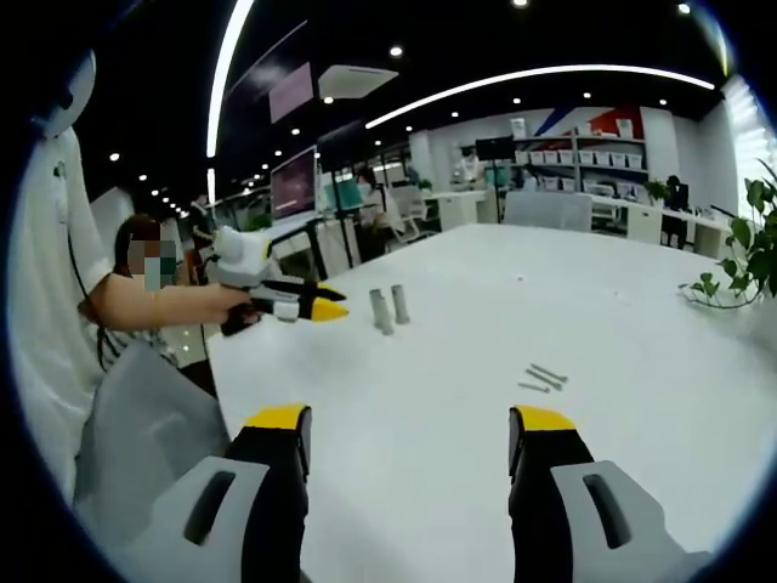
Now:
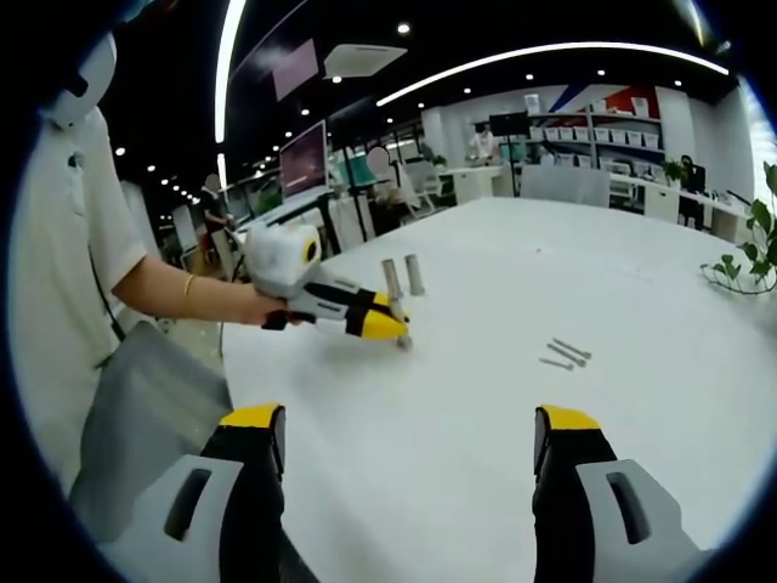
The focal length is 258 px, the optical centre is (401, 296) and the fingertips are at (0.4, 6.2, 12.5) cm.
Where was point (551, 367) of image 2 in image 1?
[529, 391]
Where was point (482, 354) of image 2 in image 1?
[463, 379]
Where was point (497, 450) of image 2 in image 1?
[476, 465]
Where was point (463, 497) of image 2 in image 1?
[446, 507]
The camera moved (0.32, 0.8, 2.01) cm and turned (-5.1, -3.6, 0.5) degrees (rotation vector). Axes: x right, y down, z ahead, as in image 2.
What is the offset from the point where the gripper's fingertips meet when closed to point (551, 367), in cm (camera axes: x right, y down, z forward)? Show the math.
Same point in image 1: (529, 391)
Lens distortion: too large to triangulate
Depth by eye: about 22.6 cm
Right of the camera: about 15.5 cm
Down from the camera: about 7.4 cm
From the fingertips = (right, down, depth) - fingertips = (15.5, 7.4, 22.6) - (0.4, 6.2, 12.5) = (15.1, 1.2, 10.1) cm
Is that point where the fingertips would close? no
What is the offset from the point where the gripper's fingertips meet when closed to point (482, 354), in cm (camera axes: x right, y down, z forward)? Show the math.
Same point in image 1: (463, 379)
Lens distortion: small
With the camera's turn undone = (463, 379) rotated by (5.1, 3.6, -0.5) degrees = (479, 355)
Disparity in x = 479 - 482 = -3 px, too small to triangulate
Depth by eye: about 27.1 cm
Right of the camera: about 9.0 cm
Down from the camera: about 6.4 cm
From the fingertips = (right, down, depth) - fingertips = (9.0, 6.4, 27.1) - (0.4, 6.2, 12.5) = (8.6, 0.2, 14.6) cm
Is that point where the fingertips would close? no
